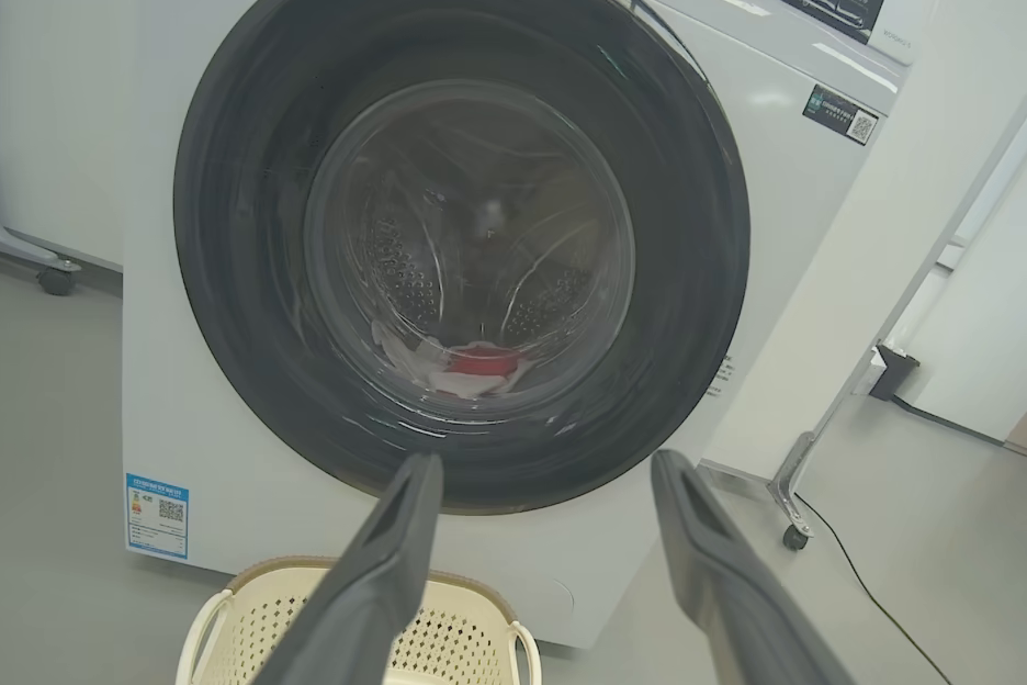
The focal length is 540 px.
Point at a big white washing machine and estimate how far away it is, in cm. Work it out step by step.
Pixel: (488, 190)
Opposite edges: (124, 317), (776, 317)
Span in pixels = 776 - 124 = 652 px
Physical span: about 59.0 cm
Distance from the camera = focal length * physical span / span in pixels = 540 * 59.0 / 652 = 48.9 cm
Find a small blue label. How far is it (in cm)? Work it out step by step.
Pixel: (157, 501)
Opposite edges: (127, 515), (188, 517)
Span in pixels = sqrt((188 - 127)^2 + (517 - 515)^2) = 61 px
Physical span: about 6.8 cm
Distance from the camera = focal length * physical span / span in pixels = 540 * 6.8 / 61 = 60.2 cm
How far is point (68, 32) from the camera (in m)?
0.848
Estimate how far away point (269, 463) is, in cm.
54.3
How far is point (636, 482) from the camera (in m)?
0.575
